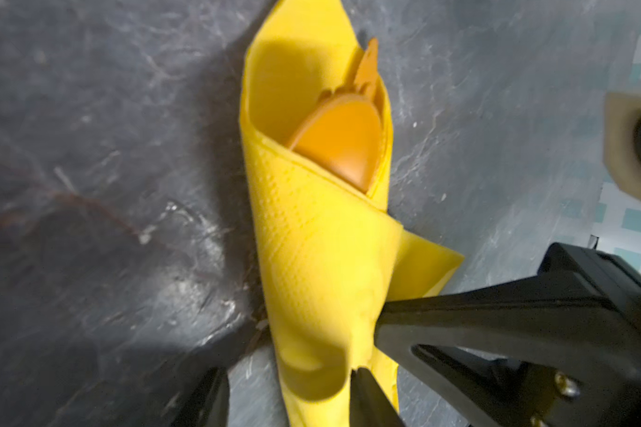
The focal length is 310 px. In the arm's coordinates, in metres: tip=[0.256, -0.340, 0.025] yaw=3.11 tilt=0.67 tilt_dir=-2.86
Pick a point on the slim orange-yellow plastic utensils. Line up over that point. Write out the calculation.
Slim orange-yellow plastic utensils: at (341, 141)
Spot straight below the gripper: (257, 361)
Gap right in the image ≈ 0.017 m
Gap up in the image ≈ 0.068 m
Image right, in the arm's axes = (cos(yaw), sin(yaw)) = (cos(3.11), sin(3.11)) = (-1.000, 0.032)
Image up, in the arm's axes = (-sin(yaw), cos(yaw)) = (-0.032, -1.000)
Move = gap right × image right + gap up × image up = 0.017 × (-1.000, 0.032) + 0.068 × (-0.032, -1.000) = (-0.019, -0.067) m
Goal = tip + move = (0.256, -0.340) + (-0.019, -0.067) = (0.237, -0.407) m
Length of the move = √((-0.019)² + (-0.067)²) = 0.070 m
Lined up before moving (within 0.02 m)? 0.070 ≥ 0.02, so no
